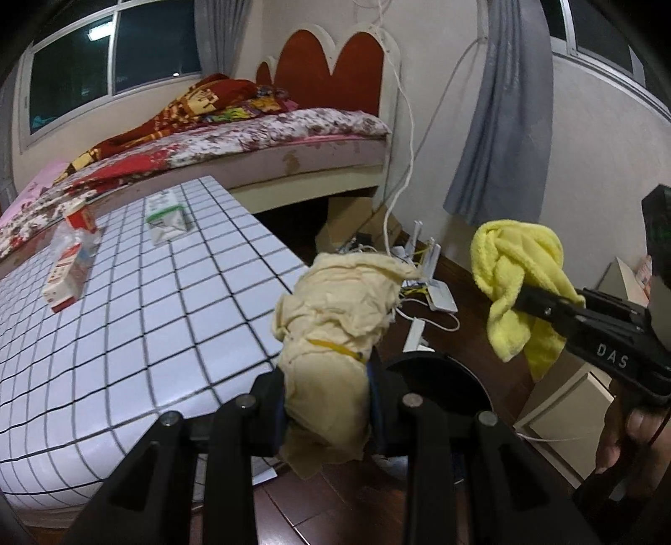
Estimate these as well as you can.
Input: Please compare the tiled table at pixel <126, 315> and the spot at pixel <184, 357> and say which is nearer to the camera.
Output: The spot at pixel <184, 357> is nearer the lens.
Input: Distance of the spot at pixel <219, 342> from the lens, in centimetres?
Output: About 17.8 centimetres.
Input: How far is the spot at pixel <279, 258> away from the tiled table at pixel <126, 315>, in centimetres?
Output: Around 17.1 centimetres, point to point.
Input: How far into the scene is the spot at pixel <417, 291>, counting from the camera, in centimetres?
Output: 83.4 centimetres, roughly.
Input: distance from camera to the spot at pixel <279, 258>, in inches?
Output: 10.2 inches, roughly.
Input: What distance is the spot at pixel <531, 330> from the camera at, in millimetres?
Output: Somewhere near 138 millimetres.
